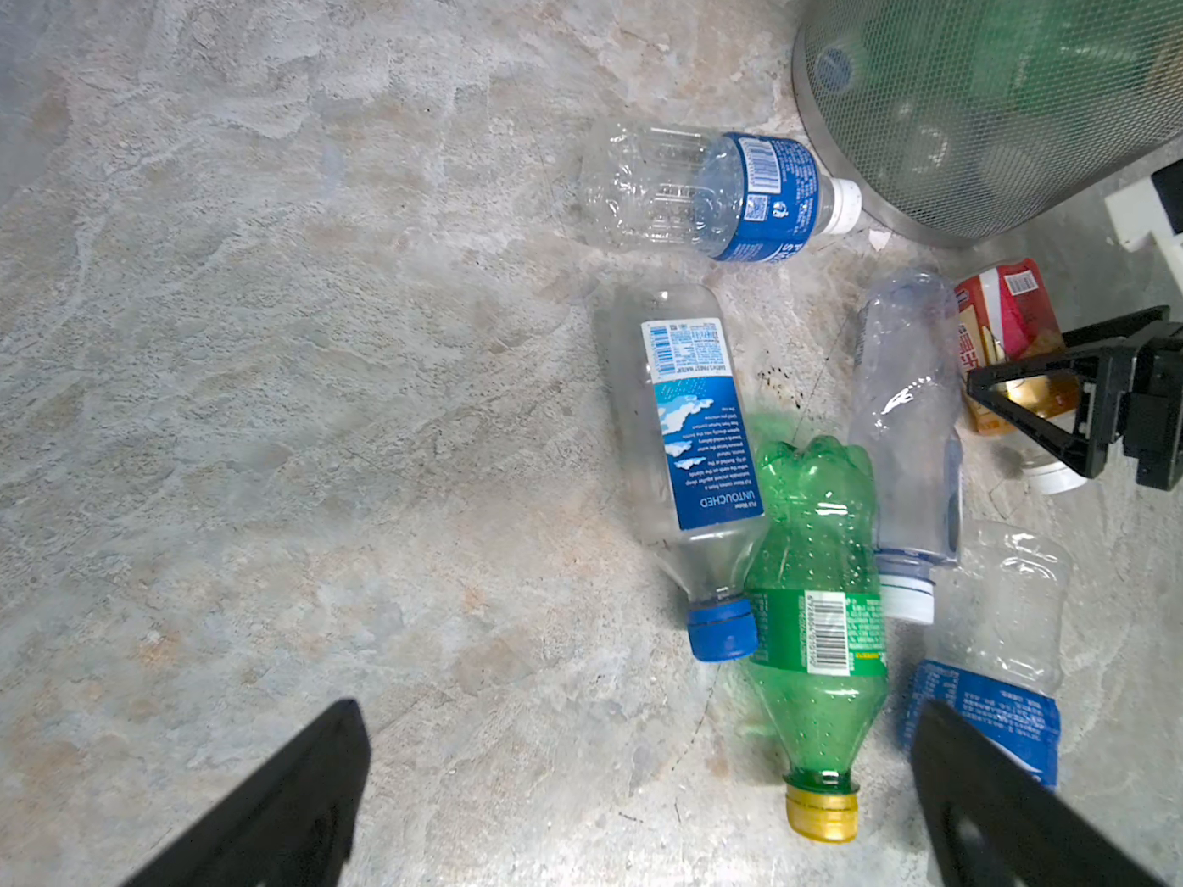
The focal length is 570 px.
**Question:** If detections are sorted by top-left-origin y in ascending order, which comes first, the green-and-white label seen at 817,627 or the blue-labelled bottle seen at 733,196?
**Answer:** the blue-labelled bottle

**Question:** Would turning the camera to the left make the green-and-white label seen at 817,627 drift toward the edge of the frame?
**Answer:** yes

